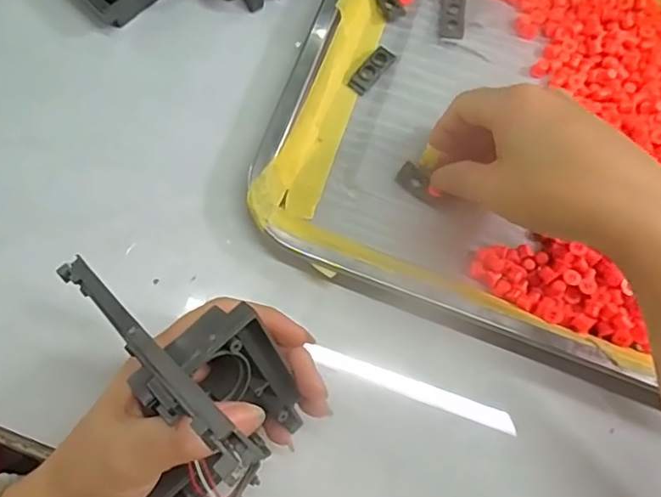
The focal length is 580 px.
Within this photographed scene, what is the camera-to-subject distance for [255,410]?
0.217m

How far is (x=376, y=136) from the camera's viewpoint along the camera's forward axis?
0.356 meters

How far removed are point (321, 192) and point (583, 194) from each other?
13.9 cm

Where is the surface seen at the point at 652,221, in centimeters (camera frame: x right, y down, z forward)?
(12.6, -1.0, 24.7)

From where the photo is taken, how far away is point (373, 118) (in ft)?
1.179

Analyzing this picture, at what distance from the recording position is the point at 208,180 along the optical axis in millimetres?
332

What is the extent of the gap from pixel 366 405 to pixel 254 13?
250 mm

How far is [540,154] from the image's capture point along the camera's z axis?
269 millimetres

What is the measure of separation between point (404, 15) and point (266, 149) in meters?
0.137

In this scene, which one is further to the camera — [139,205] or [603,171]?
[139,205]

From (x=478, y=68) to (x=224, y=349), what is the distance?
0.251m

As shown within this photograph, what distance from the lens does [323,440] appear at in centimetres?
30.4

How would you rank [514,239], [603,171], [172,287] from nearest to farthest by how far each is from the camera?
[603,171] < [172,287] < [514,239]

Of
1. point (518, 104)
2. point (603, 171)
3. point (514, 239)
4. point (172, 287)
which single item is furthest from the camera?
point (514, 239)

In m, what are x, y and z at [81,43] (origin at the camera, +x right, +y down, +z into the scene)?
(-0.157, -0.128, 0.351)

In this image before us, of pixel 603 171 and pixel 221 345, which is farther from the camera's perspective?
pixel 603 171

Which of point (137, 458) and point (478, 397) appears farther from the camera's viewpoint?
point (478, 397)

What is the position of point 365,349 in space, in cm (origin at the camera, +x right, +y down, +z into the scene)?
(1.8, 5.5, 32.0)

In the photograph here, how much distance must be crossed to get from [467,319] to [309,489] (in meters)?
0.121

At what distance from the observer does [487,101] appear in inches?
11.71

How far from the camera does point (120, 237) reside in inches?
12.44

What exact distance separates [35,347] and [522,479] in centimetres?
27.0

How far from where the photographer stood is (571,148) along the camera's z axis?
261mm
